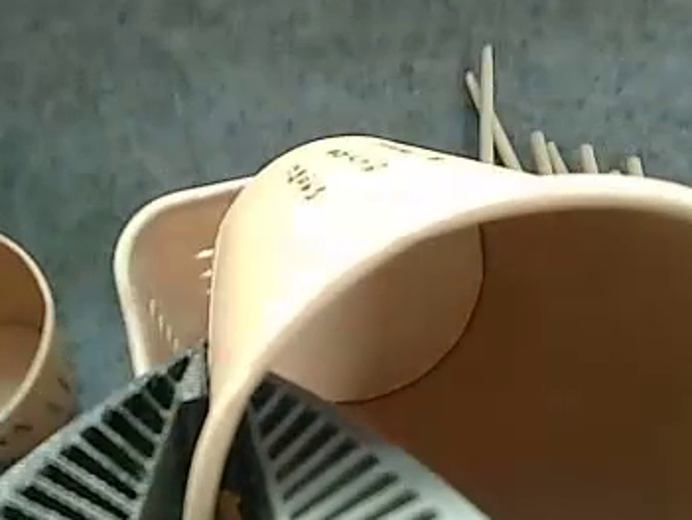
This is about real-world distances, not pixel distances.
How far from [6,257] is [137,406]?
18.5 centimetres

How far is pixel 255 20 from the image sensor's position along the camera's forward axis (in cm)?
39.9

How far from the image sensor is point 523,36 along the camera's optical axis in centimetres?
40.3

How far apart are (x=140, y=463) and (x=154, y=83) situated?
30.2cm

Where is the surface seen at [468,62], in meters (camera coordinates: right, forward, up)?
(0.054, 0.398, 0.087)

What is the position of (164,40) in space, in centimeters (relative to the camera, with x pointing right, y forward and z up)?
(-8.1, 39.2, 9.9)

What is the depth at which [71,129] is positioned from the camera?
0.38 m

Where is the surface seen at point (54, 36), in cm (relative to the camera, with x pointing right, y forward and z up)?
(-13.1, 39.0, 10.1)

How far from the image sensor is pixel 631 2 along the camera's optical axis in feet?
1.35

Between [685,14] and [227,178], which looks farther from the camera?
[685,14]

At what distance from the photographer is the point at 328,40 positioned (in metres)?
0.40

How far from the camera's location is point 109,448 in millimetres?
109

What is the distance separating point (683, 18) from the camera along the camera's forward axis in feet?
1.35

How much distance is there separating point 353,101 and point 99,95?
11.2 centimetres

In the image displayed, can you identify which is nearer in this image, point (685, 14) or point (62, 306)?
point (62, 306)

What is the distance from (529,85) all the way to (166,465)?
0.32 meters

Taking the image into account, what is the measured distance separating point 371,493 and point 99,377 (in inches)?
10.23

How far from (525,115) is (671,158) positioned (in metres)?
0.06

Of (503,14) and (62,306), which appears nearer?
(62,306)

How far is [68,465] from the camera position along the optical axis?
10.3 centimetres

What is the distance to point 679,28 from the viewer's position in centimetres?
40.9
